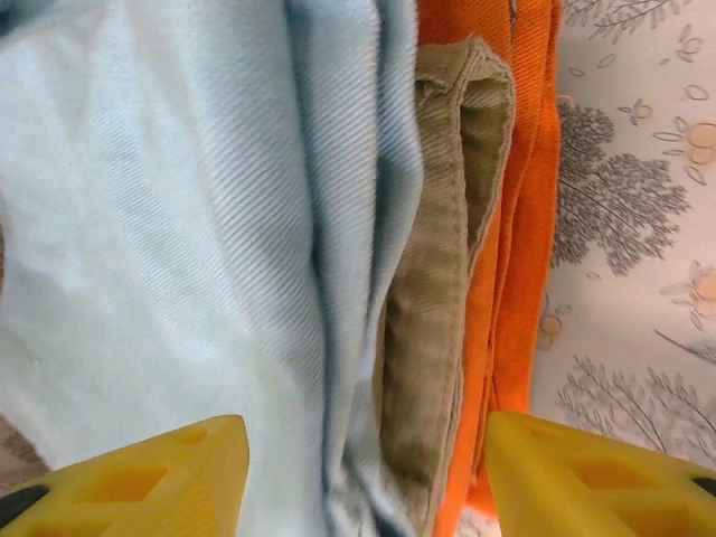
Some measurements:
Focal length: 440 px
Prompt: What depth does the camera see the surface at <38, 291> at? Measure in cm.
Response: I'd say 26.7 centimetres.

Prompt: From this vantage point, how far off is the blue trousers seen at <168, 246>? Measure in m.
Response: About 0.149 metres from the camera.

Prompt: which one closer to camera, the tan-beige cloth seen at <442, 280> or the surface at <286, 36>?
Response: The surface at <286, 36>, by the look of it.

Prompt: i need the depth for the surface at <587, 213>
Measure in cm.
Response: The surface at <587, 213> sits about 19.3 centimetres away.

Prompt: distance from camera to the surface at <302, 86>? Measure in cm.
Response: That's 9.4 centimetres.

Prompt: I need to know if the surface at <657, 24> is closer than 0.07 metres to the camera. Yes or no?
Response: no

